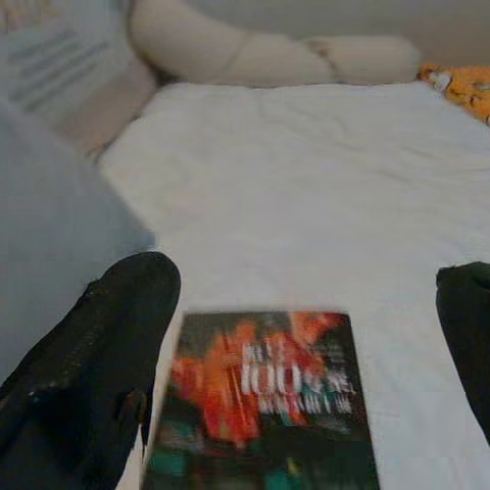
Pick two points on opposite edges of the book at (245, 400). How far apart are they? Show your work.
True size ≈ 14.5 cm
Endpoints: (163, 400), (364, 400)
Size in pixels = 364 - 163 = 201 px
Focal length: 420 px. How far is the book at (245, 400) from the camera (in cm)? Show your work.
Distance from the camera = focal length * true size / size in pixels = 420 * 14.5 / 201 = 30.3 cm
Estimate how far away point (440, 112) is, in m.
0.871
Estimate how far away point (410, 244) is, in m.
0.478
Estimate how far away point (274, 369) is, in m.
0.319
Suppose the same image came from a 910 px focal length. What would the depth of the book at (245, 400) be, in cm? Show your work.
Distance from the camera = focal length * true size / size in pixels = 910 * 14.5 / 201 = 65.6 cm
